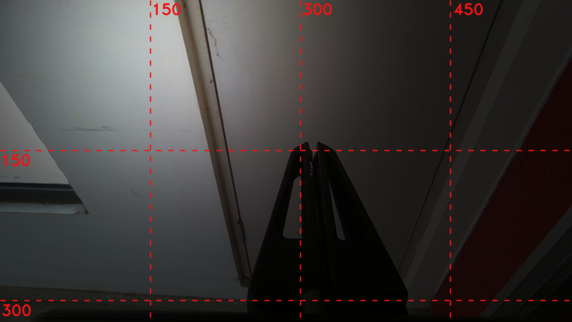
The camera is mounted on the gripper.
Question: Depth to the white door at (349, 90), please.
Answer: 23.4 inches

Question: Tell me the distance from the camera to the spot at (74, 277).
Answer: 44.7 inches

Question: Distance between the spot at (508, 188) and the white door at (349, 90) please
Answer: 16.1 inches

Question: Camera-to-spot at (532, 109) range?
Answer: 21.7 inches

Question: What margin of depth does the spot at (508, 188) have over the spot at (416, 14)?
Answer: 5.1 inches

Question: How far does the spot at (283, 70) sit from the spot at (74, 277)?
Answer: 46.3 inches

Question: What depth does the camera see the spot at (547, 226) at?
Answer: 20.7 inches

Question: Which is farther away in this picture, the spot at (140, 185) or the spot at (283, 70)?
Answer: The spot at (140, 185)

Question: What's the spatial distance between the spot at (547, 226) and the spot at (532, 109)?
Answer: 8.6 inches

